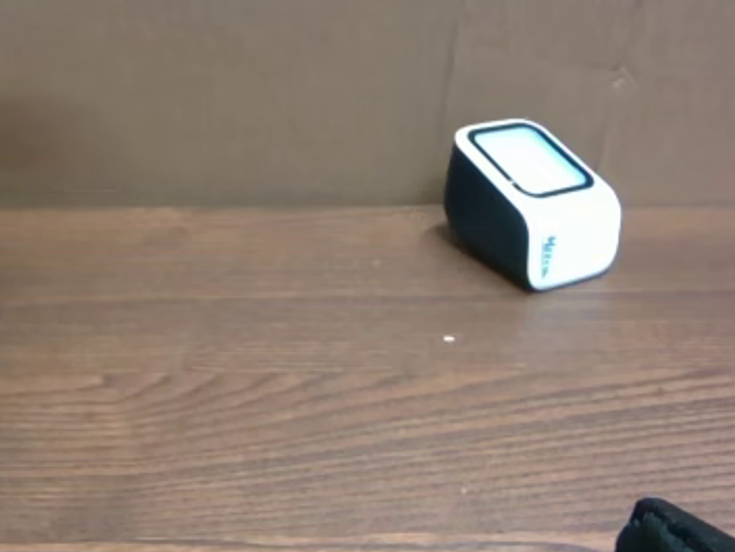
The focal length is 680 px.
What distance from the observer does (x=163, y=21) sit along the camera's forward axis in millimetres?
542

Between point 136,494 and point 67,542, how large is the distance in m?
0.039

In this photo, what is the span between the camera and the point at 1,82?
0.542m

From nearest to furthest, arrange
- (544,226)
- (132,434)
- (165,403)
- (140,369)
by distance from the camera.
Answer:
(132,434)
(165,403)
(140,369)
(544,226)

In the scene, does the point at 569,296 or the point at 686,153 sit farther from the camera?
the point at 686,153

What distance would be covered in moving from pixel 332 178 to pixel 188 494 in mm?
374

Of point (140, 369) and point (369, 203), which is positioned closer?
point (140, 369)

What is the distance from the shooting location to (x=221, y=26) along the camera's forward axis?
55.1 centimetres

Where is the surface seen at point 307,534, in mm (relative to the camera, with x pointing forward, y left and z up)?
(300, 27, -116)

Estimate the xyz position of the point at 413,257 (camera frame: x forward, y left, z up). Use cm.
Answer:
(55.0, -3.4, 1.4)

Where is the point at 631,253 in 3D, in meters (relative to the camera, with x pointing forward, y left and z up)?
(0.585, -0.209, 0.018)

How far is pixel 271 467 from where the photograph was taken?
1.093 ft

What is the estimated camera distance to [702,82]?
63.5 cm

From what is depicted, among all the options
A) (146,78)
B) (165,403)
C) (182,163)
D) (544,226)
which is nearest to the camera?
(165,403)

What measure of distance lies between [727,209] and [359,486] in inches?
20.09

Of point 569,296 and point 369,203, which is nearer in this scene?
point 569,296

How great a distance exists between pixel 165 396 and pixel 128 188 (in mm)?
294

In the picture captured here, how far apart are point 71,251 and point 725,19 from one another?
0.569m

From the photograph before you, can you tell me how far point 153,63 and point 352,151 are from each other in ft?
0.623

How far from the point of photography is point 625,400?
411mm

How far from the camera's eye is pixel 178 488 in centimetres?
31.5

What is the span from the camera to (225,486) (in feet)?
1.045

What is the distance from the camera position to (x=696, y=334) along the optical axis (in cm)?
48.0
